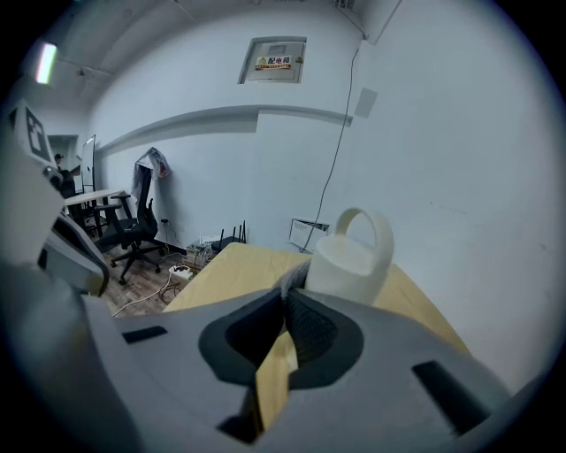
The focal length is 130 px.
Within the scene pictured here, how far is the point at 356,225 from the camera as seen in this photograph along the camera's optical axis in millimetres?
752

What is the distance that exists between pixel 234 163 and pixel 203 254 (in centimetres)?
78.0

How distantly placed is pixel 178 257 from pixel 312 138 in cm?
180.6

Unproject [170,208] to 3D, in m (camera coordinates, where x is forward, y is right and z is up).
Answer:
(1.204, -1.255, 0.168)

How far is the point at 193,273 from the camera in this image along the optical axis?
971 mm

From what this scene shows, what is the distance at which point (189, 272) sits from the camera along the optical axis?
0.958 m

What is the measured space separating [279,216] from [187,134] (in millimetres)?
1170

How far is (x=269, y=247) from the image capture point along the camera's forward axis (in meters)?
1.100

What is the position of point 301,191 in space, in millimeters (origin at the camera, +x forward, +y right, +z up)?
(928, 123, 228)

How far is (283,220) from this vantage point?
39.85 inches

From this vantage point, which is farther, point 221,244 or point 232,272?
point 221,244

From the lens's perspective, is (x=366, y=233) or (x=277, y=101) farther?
(x=277, y=101)

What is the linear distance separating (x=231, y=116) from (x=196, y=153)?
0.451 metres

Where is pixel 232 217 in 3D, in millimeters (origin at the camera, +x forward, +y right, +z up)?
(1139, -461, 57)

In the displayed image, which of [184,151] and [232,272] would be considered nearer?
[232,272]

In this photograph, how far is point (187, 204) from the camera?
116.4cm

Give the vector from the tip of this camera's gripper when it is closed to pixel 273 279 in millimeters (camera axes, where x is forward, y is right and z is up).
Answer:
(192, -17, -78)

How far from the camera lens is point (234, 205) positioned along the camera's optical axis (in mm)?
1103

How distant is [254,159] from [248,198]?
320 mm

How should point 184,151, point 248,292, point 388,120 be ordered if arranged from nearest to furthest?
point 248,292 < point 388,120 < point 184,151

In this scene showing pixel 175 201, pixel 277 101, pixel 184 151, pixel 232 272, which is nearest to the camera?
pixel 232 272

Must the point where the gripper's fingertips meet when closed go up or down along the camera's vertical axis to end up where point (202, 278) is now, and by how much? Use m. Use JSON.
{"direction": "down", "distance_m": 0.069}

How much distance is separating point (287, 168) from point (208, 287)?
85.1cm

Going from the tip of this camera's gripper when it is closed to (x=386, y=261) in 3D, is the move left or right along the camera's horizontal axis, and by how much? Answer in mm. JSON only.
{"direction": "right", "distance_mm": 64}

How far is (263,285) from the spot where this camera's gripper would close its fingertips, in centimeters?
19.0

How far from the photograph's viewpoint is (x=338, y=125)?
0.752m

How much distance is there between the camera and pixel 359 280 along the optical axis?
67 mm
